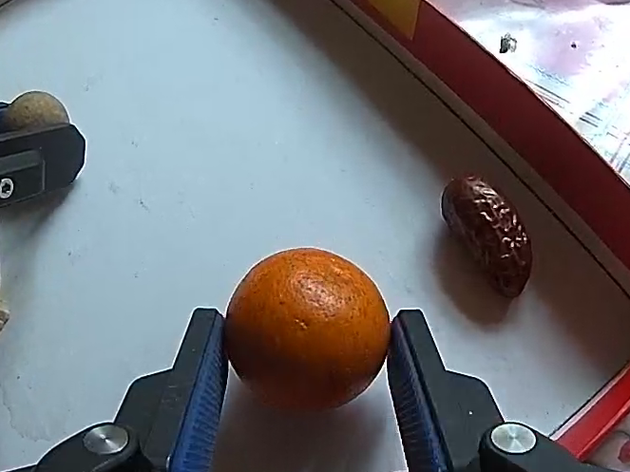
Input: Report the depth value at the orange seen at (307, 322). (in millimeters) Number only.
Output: 108
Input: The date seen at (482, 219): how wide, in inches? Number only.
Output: 0.6
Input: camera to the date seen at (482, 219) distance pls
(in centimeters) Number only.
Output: 13.5
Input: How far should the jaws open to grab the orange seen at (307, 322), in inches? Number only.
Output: 1.3
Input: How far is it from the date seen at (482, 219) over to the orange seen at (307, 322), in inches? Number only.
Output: 2.1
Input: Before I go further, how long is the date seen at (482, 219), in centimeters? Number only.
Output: 3.1
